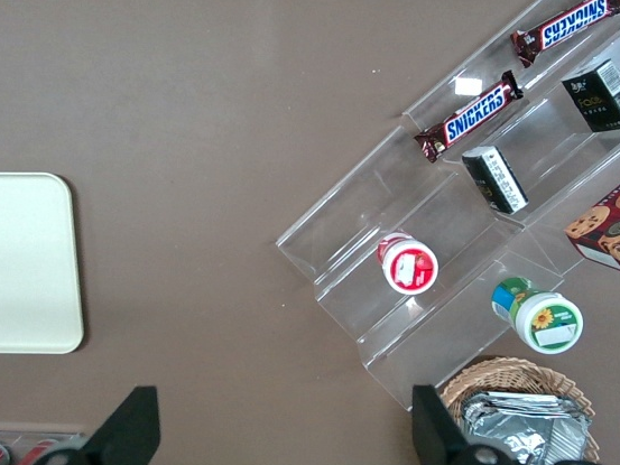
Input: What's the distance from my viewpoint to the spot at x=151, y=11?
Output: 0.572 meters
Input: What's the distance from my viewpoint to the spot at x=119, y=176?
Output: 0.609 meters
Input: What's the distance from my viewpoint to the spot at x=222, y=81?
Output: 0.583 meters
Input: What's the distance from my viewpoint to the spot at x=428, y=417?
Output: 0.118 meters
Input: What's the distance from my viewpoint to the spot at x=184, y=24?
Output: 0.572 meters
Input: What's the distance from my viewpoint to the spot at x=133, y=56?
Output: 0.582 meters
